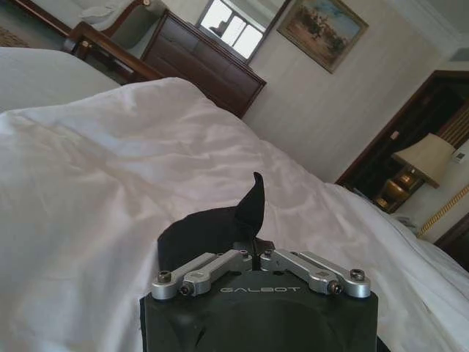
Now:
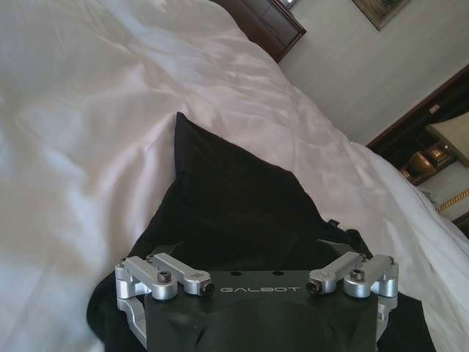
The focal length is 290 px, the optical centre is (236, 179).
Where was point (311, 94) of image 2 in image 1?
[280, 137]
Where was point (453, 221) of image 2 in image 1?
[435, 243]
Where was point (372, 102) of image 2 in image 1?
[338, 136]
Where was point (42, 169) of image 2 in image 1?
out of view
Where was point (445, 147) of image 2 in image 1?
[412, 171]
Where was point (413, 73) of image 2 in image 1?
[369, 106]
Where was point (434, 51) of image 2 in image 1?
[382, 85]
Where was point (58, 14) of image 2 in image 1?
[41, 176]
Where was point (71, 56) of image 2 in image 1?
[57, 218]
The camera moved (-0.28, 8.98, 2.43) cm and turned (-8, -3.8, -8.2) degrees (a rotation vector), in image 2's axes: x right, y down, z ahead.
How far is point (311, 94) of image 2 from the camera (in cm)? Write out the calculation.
Match in image 1: (280, 137)
Lens distortion: small
Corrected for the turn = (280, 137) rotated by (8, 3.8, 8.2) degrees = (310, 102)
Disparity in y = 102 - 94 = 8 px, too small to triangulate
Depth by eye: about 340.6 cm
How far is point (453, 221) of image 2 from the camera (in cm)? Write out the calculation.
Match in image 1: (435, 243)
Lens distortion: small
Corrected for the turn = (435, 243) rotated by (8, 3.8, 8.2) degrees = (450, 233)
Disparity in y = 233 - 221 = 12 px
Pixels from centre = 233 - 179 = 54 px
Depth = (focal length * move down - pixels from centre * move ahead) / disparity = (290 * 8.98 - 54 * 2.43) / 12 = (2604.2 - 131.22) / 12 = 2472.98 / 12 = 206.1 cm
